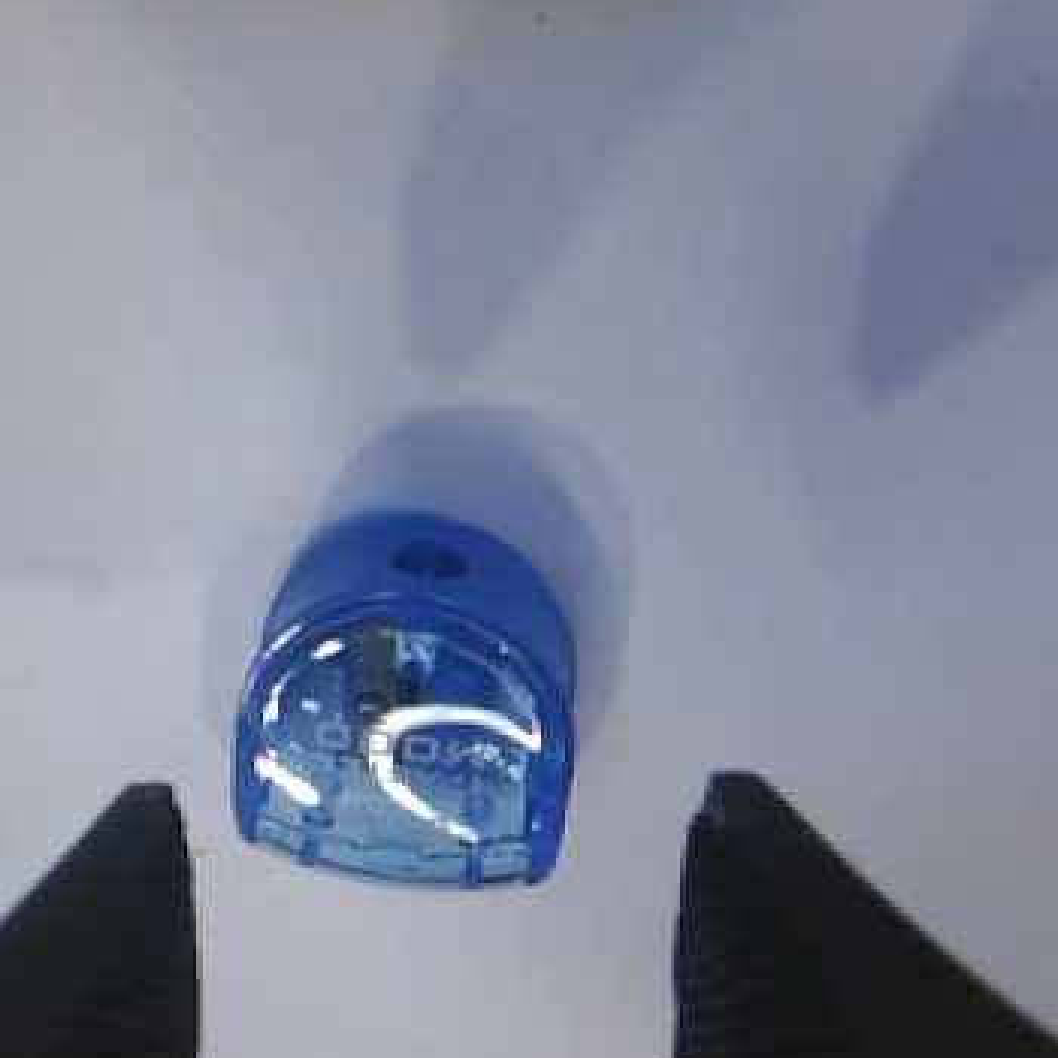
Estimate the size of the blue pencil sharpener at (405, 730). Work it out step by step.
True span ≈ 4.0 cm
Edges: (396, 880), (420, 515)
Span in pixels = √((420 − 396)² + (880 − 515)²) = 366 px
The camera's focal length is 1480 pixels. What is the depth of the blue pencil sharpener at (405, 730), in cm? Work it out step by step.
Depth = focal length × true span / span in pixels = 1480 × 4.0 / 366 = 16.2 cm
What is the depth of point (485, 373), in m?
0.153
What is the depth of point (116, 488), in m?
0.163
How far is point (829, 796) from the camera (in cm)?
17.5
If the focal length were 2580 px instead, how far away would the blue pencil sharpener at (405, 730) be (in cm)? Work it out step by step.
Depth = focal length × true span / span in pixels = 2580 × 4.0 / 366 = 28.2 cm
